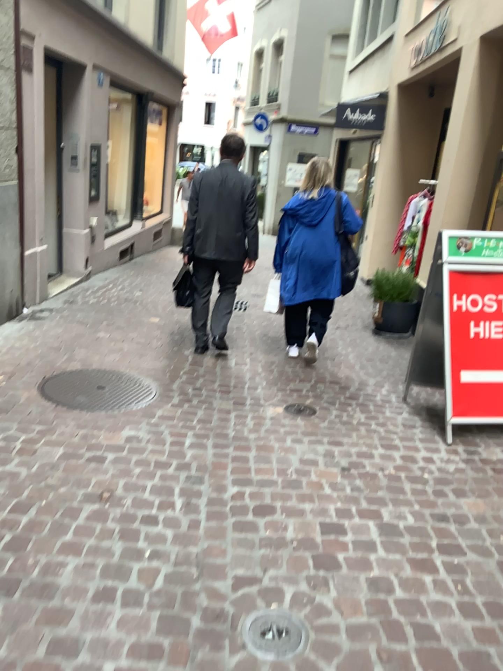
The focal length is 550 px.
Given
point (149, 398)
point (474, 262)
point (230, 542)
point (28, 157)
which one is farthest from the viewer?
point (28, 157)

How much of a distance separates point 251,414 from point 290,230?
1608mm

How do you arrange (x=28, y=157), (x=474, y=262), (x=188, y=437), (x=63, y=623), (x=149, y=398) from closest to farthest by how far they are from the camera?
(x=63, y=623), (x=188, y=437), (x=474, y=262), (x=149, y=398), (x=28, y=157)

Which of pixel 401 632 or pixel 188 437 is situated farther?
pixel 188 437

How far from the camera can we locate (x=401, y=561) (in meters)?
2.04

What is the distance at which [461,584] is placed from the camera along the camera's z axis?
1.93 metres

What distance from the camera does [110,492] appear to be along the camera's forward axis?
91.3 inches

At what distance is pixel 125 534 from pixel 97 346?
235 cm

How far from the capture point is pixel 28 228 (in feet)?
15.6

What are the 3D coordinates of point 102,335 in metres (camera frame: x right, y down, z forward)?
(-1.20, 0.06, 4.49)

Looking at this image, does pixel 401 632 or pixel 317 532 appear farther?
pixel 317 532

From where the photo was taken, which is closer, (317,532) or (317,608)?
(317,608)

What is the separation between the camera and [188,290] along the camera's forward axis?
4238 millimetres

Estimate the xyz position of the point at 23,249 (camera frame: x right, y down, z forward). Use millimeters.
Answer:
(-1920, -669, 4684)

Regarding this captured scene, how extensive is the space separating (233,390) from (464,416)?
1423 mm

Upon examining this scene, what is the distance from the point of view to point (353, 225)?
166 inches

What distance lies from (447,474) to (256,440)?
3.19 ft

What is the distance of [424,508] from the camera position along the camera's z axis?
239cm

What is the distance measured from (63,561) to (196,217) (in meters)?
2.74

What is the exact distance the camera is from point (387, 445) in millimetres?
3000

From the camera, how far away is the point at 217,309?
434cm

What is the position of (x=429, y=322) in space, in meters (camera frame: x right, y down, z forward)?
(1.15, -0.04, 3.56)

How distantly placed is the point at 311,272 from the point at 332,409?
1218mm
